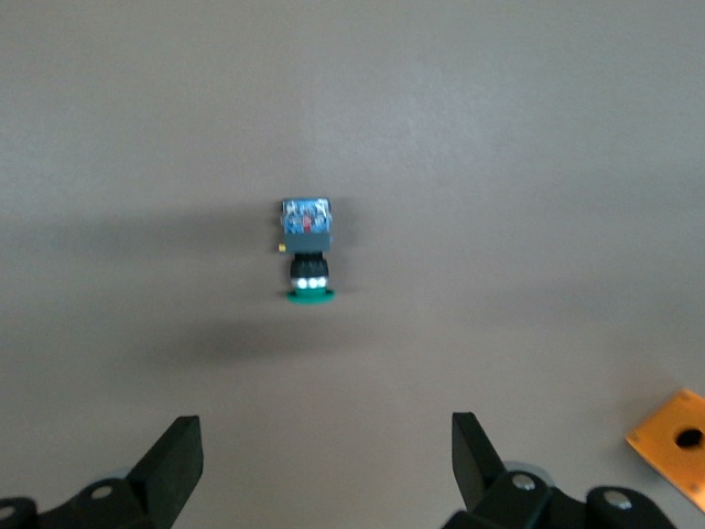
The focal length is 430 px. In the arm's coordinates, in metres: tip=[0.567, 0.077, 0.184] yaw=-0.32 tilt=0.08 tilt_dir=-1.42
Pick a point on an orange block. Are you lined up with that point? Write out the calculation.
Orange block: at (674, 435)
Spot straight below the gripper: (330, 297)
Gap right in the picture ≈ 0.289 m
Gap up in the picture ≈ -0.124 m
Picture right, in the arm's axes = (cos(yaw), sin(yaw)) = (cos(-0.32), sin(-0.32)) = (0.949, -0.315)
Picture up, in the arm's axes = (-sin(yaw), cos(yaw)) = (0.315, 0.949)
Move = gap right × picture right + gap up × picture up = 0.289 × (0.949, -0.315) + (-0.124) × (0.315, 0.949) = (0.235, -0.209) m
Goal = tip + move = (0.567, 0.077) + (0.235, -0.209) = (0.802, -0.132) m
Length of the move = √(0.235² + (-0.209)²) = 0.314 m
Lined up (within 0.02 m)? 0.314 ≥ 0.02, so no
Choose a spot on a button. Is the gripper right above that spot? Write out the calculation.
Button: at (306, 254)
Spot straight below the gripper: (330, 297)
Gap right in the picture ≈ -0.016 m
Gap up in the picture ≈ 0.039 m
Picture right, in the arm's axes = (cos(yaw), sin(yaw)) = (cos(-0.32), sin(-0.32)) = (0.949, -0.315)
Picture up, in the arm's axes = (-sin(yaw), cos(yaw)) = (0.315, 0.949)
Move = gap right × picture right + gap up × picture up = -0.016 × (0.949, -0.315) + 0.039 × (0.315, 0.949) = (-0.003, 0.042) m
Goal = tip + move = (0.567, 0.077) + (-0.003, 0.042) = (0.564, 0.119) m
Length of the move = √((-0.003)² + 0.042²) = 0.042 m
Lined up (within 0.02 m)? 0.042 ≥ 0.02, so no
